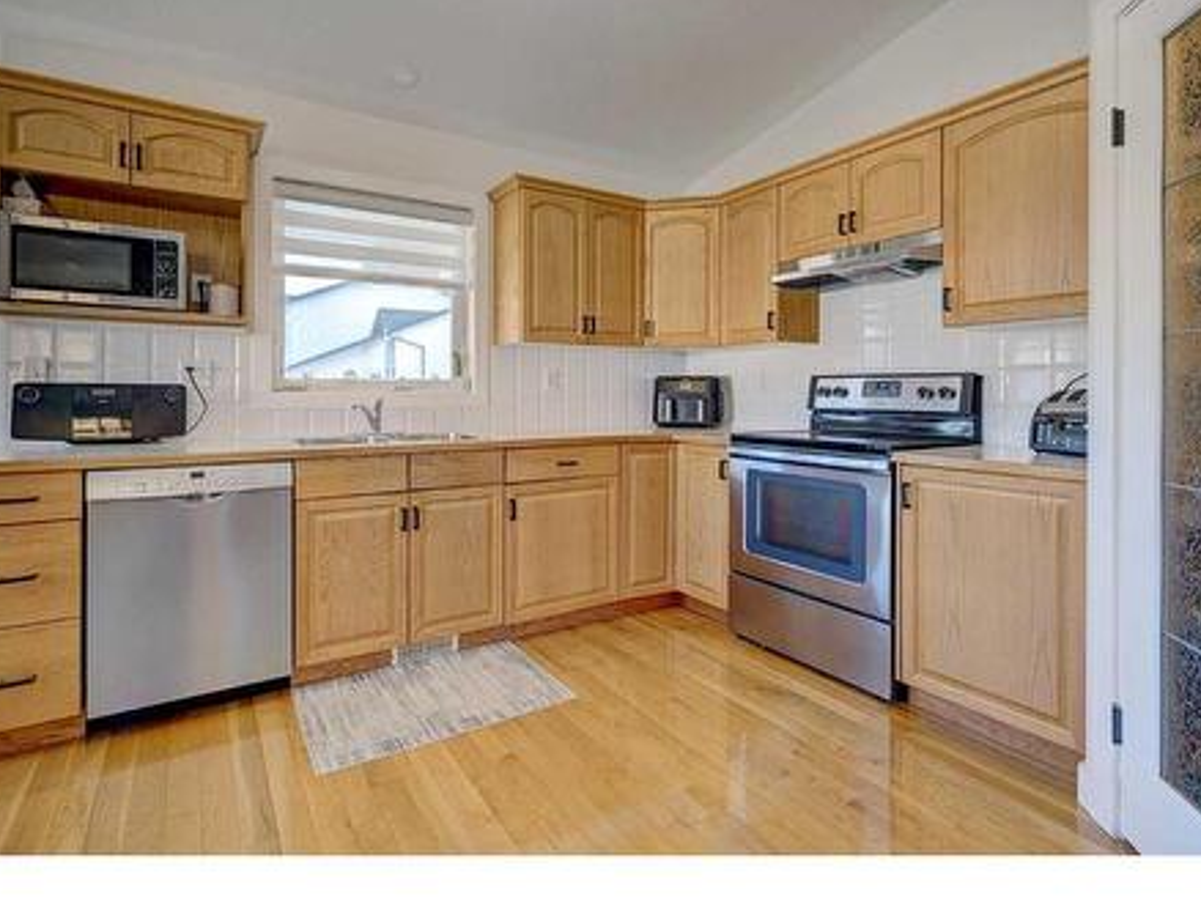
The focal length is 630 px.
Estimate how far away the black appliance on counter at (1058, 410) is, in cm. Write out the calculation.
Edge pixels: (1080, 373), (1080, 458)
Physical span ~ 27.8 cm
Span in pixels = 458 - 373 = 85 px
Distance from the camera = focal length * physical span / span in pixels = 630 * 27.8 / 85 = 206.0 cm
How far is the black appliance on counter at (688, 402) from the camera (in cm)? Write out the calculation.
Edge pixels: (652, 401), (724, 401)
Physical span ~ 40.1 cm
Span in pixels = 724 - 652 = 72 px
Distance from the camera = focal length * physical span / span in pixels = 630 * 40.1 / 72 = 350.9 cm
